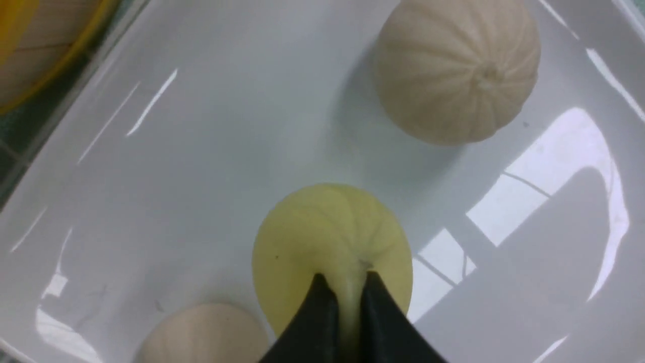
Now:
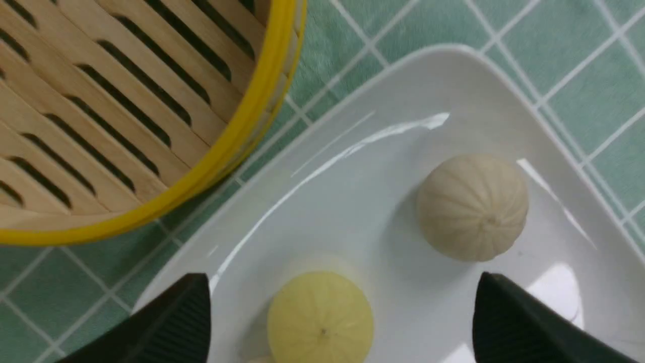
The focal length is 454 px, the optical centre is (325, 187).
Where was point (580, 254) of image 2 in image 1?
[606, 114]
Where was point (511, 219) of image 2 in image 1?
[520, 68]
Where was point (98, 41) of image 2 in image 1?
out of view
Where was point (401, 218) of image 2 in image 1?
[356, 94]
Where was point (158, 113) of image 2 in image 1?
out of view
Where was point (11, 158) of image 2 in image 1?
out of view
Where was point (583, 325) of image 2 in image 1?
[608, 208]
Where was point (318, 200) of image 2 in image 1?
[229, 82]
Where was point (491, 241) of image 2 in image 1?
[489, 107]
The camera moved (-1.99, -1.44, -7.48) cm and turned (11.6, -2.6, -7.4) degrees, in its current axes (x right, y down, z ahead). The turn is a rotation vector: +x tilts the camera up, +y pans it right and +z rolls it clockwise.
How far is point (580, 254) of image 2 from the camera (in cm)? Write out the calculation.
Same point in image 1: (606, 114)
Lens distortion: small
With the camera's turn undone = (606, 114) rotated by (-11.6, 2.6, 7.4) degrees = (635, 245)
Parallax in x = 635 - 580 = 55 px
Pixels from centre = 635 - 325 = 310 px
Depth = (focal length × move right - pixels from centre × move ahead) / parallax = (454 × (-1.99) - 310 × (-7.48)) / 55 = (-903.46 - (-2318.8)) / 55 = 1415.34 / 55 = 25.7 cm
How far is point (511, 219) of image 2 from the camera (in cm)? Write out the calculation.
Same point in image 1: (520, 68)
Lens distortion: small
With the camera's turn undone = (520, 68) rotated by (-11.6, 2.6, 7.4) degrees = (547, 188)
Parallax in x = 547 - 511 = 36 px
Pixels from centre = 547 - 325 = 222 px
Depth = (focal length × move right - pixels from centre × move ahead) / parallax = (454 × (-1.99) - 222 × (-7.48)) / 36 = (-903.46 - (-1660.56)) / 36 = 757.1 / 36 = 21.0 cm
